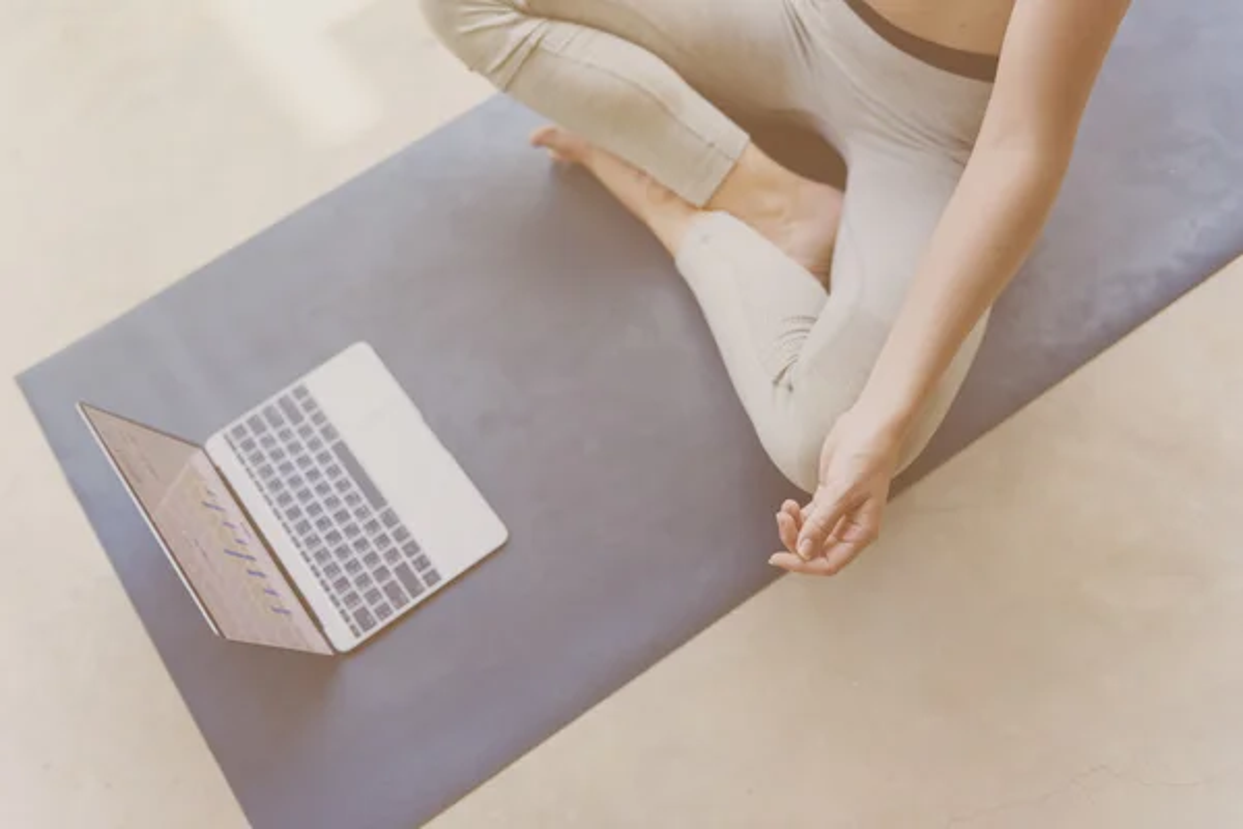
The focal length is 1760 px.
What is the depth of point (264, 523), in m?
1.88
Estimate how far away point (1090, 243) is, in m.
1.92
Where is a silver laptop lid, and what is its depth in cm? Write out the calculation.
Location: (206, 535)
Edge pixels: (85, 405), (309, 651)
Apparent size = √((309 − 85)² + (651 − 405)²) = 333 px
Physical size ≈ 33.6 cm
Distance = focal length × physical size / apparent size = 1760 × 33.6 / 333 = 177.6 cm
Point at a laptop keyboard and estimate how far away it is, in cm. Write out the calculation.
Location: (332, 510)
Edge pixels: (262, 409), (400, 610)
Apparent size = √((400 − 262)² + (610 − 409)²) = 244 px
Physical size ≈ 26.2 cm
Distance = focal length × physical size / apparent size = 1760 × 26.2 / 244 = 189.0 cm
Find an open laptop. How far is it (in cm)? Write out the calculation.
Location: (307, 510)
Edge pixels: (129, 490), (502, 527)
Apparent size = √((502 − 129)² + (527 − 490)²) = 375 px
Physical size ≈ 40.0 cm
Distance = focal length × physical size / apparent size = 1760 × 40.0 / 375 = 187.7 cm
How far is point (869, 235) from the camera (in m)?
1.75
